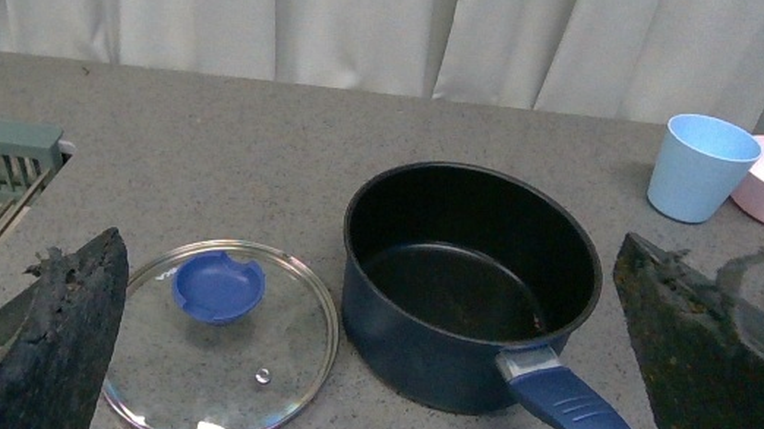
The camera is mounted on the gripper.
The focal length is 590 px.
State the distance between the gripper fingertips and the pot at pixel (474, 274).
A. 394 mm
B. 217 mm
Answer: A
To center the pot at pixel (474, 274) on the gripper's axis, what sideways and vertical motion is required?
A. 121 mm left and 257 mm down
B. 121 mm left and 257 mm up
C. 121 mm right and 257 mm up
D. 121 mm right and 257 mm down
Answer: D
